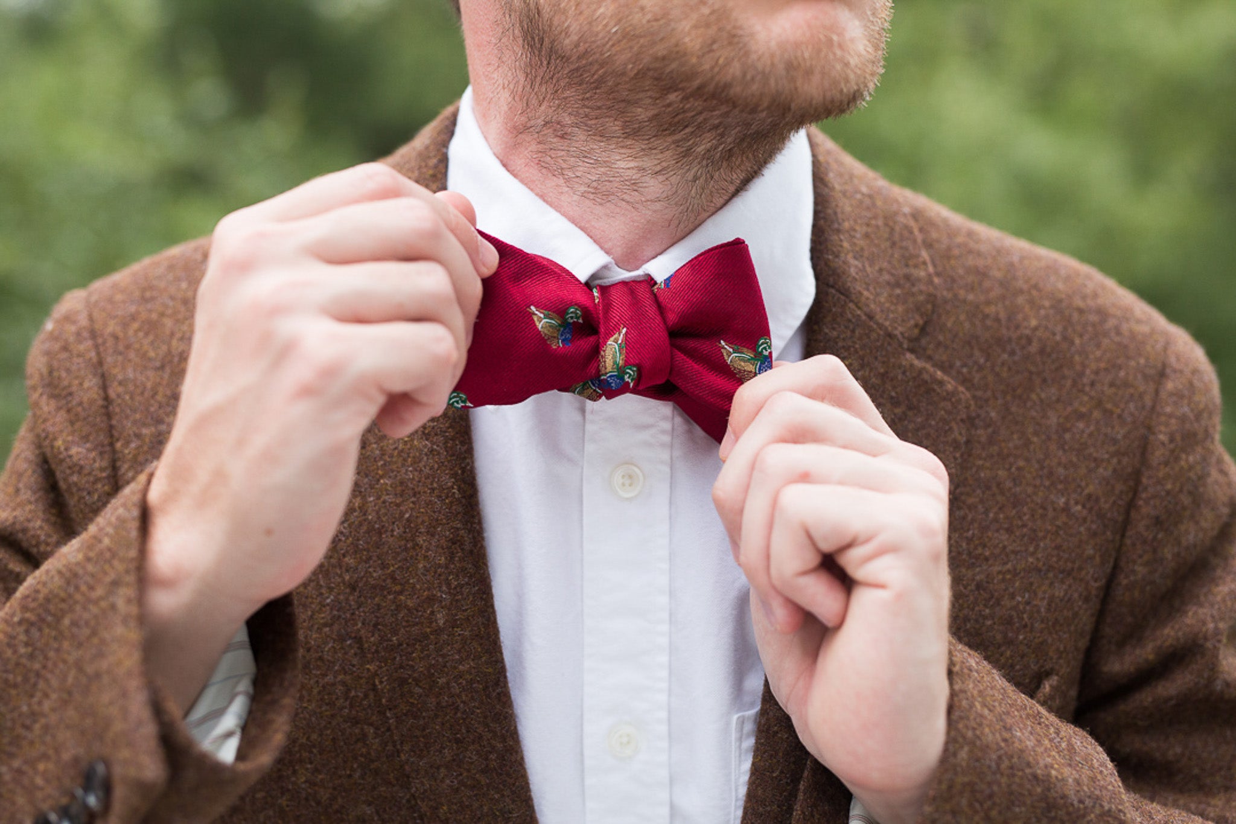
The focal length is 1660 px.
Quick question, how long is the red bow tie @ (621, 334)? Answer: 10.7 centimetres.
Say how far the shirt collar @ (740, 217) is from the red bow tie @ (621, 334). Answer: 9.9 centimetres.
